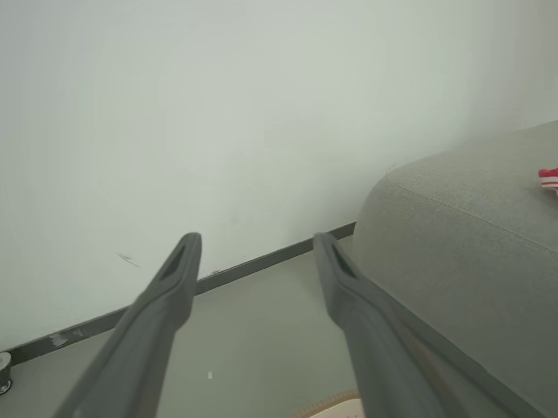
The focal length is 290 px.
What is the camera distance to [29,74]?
398mm

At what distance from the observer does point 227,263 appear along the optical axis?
0.764m

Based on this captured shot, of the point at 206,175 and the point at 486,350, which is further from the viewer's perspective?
the point at 206,175

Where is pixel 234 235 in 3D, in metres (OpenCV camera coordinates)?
(-0.117, 0.070, 0.734)

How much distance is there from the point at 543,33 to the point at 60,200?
1.635 meters

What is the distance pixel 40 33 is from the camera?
0.383 meters

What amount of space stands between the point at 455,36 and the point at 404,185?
59.5 centimetres

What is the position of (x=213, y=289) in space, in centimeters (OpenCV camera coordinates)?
(-18.0, 21.9, 76.2)

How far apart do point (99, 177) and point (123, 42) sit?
24.7 cm

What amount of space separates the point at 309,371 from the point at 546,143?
690 mm

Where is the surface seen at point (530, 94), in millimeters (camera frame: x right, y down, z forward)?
(1068, -487, 1192)

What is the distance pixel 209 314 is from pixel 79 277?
0.301 metres

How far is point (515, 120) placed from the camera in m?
1.219

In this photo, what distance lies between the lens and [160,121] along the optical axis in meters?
0.526

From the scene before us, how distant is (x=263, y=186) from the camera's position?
71.2 cm

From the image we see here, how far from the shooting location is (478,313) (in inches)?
17.07

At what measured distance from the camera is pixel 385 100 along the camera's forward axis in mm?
785

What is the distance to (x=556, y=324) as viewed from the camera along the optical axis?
0.349 m

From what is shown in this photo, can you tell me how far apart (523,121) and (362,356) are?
165.7 cm

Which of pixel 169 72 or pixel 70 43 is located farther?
pixel 169 72

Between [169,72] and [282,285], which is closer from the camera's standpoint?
[169,72]

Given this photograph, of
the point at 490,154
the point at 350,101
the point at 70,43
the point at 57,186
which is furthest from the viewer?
the point at 350,101

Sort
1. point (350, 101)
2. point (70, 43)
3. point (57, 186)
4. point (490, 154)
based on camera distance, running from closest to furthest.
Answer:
point (70, 43) < point (57, 186) < point (490, 154) < point (350, 101)
